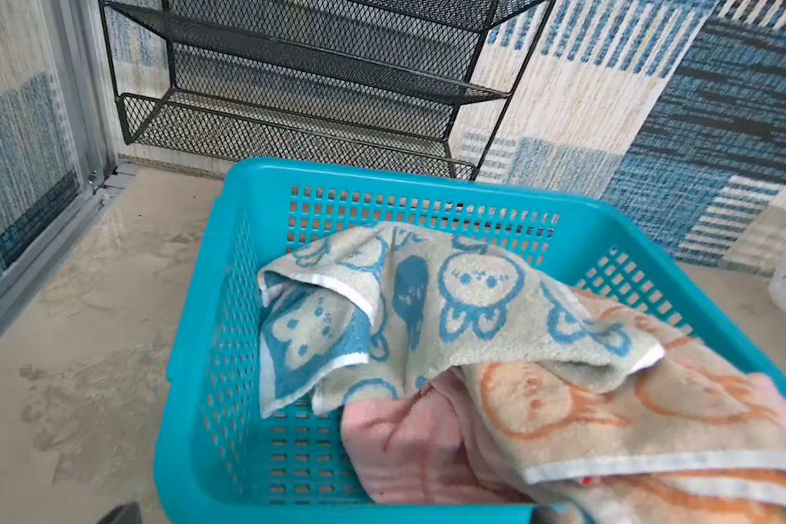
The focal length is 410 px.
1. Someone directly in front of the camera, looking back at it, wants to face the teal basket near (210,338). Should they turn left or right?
right
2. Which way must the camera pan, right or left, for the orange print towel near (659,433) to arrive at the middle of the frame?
right
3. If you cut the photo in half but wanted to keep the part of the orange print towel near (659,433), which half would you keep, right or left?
right
